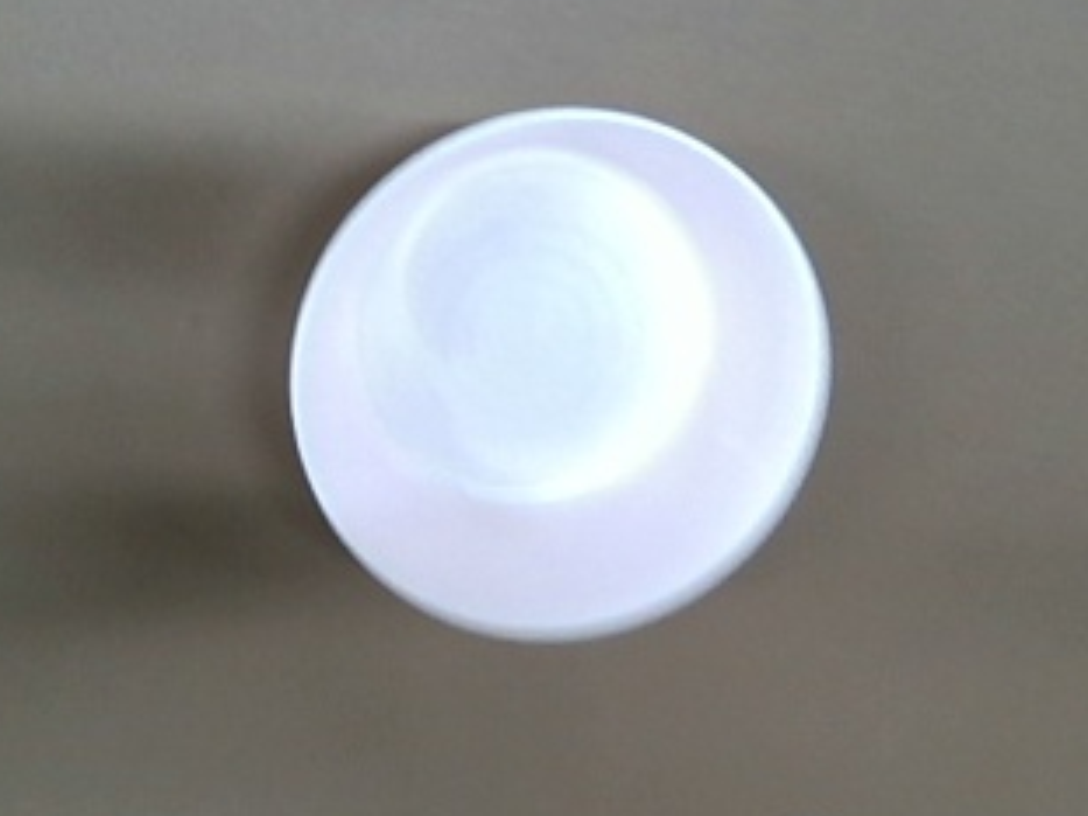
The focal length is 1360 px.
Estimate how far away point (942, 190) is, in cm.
34.0
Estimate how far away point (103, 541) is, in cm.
33.5
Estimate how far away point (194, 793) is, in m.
0.35
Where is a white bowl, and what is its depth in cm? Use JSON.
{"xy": [564, 355], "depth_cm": 33.6}
